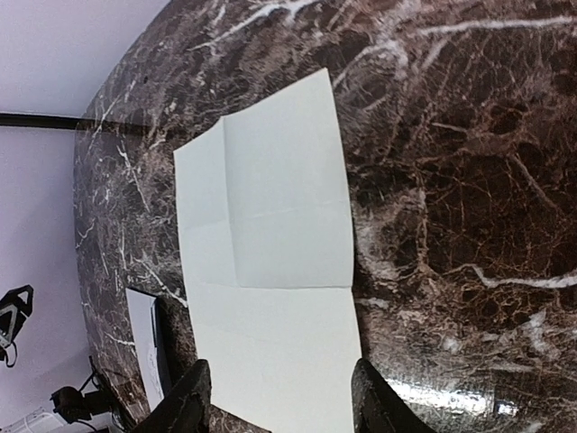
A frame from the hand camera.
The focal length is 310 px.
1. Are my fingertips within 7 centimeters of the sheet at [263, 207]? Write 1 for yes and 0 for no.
0
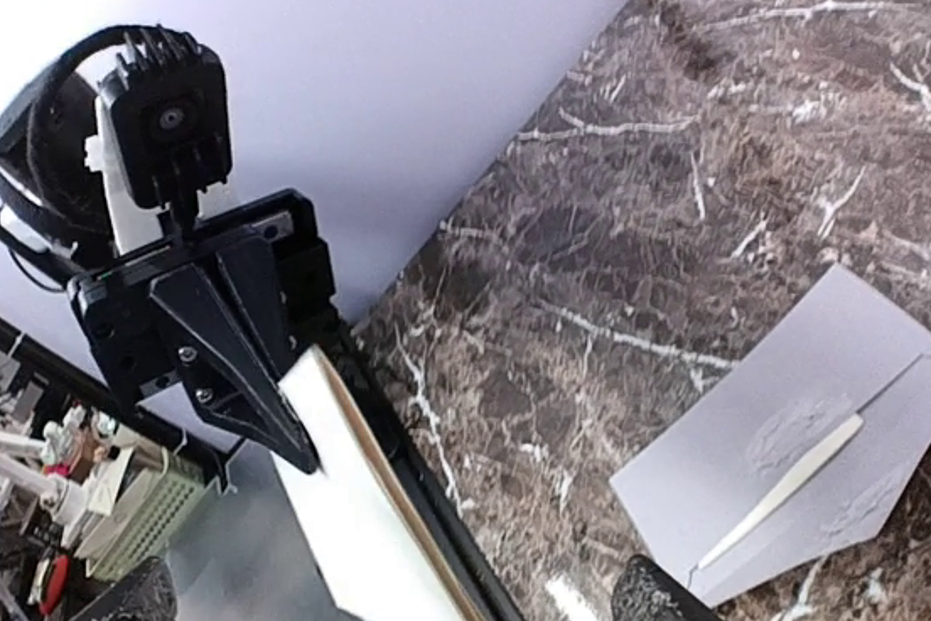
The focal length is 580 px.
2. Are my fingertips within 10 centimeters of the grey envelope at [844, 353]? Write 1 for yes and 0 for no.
0
